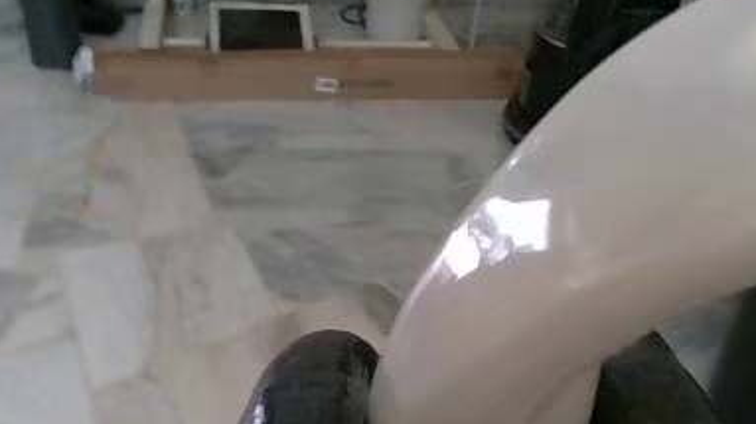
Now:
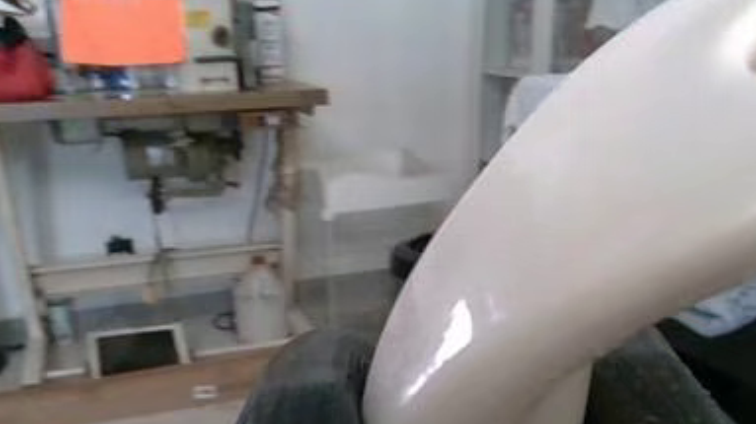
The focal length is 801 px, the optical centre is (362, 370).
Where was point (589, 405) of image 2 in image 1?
on the gripper
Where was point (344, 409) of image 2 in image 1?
on the gripper
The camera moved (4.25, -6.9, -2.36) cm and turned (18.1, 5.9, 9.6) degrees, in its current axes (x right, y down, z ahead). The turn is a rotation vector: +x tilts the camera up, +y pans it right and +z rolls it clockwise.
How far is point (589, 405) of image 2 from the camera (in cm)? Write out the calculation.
Same point in image 1: it moves with the camera, so can't triangulate
Depth by eye ~ 6.9 cm
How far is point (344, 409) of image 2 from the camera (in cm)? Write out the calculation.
Same point in image 1: it moves with the camera, so can't triangulate
Depth by eye ~ 7.3 cm
